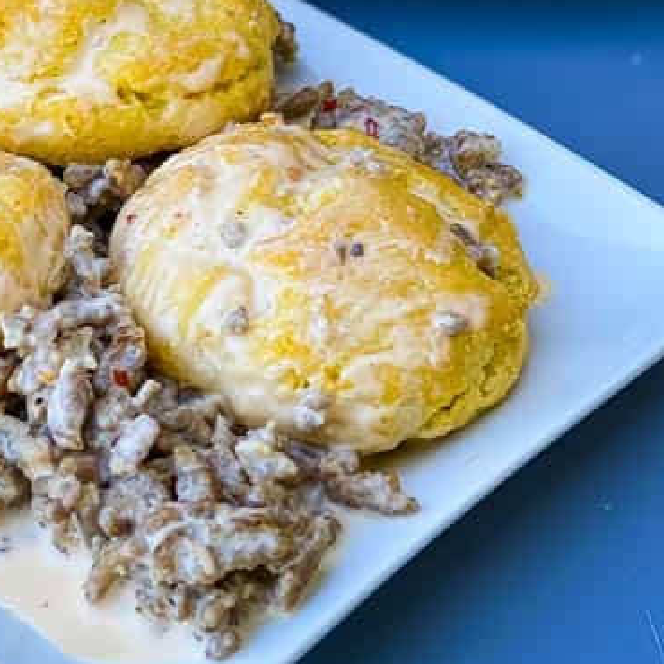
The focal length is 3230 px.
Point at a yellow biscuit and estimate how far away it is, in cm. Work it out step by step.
Position in the image: (327, 284)
Endpoints: (115, 223), (524, 345)
Size in pixels = √((524 - 115)² + (345 - 223)²) = 427 px
Actual size ≈ 6.7 cm
Depth = focal length · actual size / size in pixels = 3230 · 6.7 / 427 = 50.7 cm
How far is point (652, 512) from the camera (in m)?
0.528
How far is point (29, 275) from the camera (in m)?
0.513
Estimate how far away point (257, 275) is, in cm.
50.5
